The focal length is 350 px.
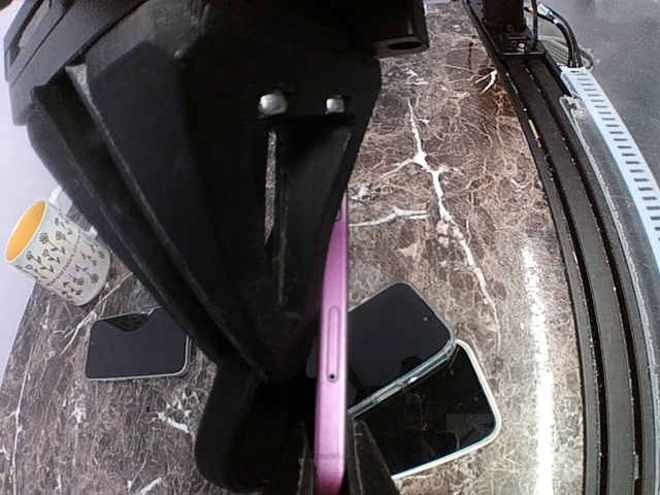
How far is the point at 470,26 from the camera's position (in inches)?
17.31

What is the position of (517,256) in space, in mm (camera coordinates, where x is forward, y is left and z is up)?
(247, -152, -6)

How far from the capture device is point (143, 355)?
0.299 metres

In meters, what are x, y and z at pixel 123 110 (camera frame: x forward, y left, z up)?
(0.039, 0.026, 0.018)

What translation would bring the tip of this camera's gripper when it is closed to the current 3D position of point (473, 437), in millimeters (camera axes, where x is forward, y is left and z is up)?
(90, -91, -62)

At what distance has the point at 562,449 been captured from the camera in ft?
0.547

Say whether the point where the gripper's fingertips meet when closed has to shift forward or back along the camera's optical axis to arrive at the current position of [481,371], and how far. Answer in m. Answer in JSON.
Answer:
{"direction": "forward", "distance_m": 0.110}

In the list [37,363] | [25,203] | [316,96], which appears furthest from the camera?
[25,203]

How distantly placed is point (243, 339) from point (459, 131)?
0.337 m

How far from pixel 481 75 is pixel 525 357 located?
33.5cm

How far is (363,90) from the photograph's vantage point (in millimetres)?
77

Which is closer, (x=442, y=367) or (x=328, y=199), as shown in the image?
(x=328, y=199)

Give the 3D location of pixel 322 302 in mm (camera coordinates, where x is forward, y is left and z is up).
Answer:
(90, 0, -14)

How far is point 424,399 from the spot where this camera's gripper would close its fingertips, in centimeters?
13.8

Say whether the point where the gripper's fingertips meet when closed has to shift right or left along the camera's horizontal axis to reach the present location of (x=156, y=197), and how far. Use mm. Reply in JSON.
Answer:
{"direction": "left", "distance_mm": 26}

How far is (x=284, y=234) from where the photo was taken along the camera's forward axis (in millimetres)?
83

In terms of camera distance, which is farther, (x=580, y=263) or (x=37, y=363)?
(x=37, y=363)

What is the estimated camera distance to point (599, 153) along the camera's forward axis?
0.261 m

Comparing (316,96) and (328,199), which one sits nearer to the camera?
(316,96)

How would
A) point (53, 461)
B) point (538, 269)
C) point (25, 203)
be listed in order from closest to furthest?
point (538, 269) < point (53, 461) < point (25, 203)

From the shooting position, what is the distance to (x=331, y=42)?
2.41 inches

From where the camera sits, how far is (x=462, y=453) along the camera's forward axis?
7.11 inches

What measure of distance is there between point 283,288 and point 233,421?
0.034 metres

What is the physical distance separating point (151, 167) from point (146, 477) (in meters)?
0.316

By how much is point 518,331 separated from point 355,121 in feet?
0.690

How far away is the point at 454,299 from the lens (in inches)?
9.76

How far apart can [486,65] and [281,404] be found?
45.7cm
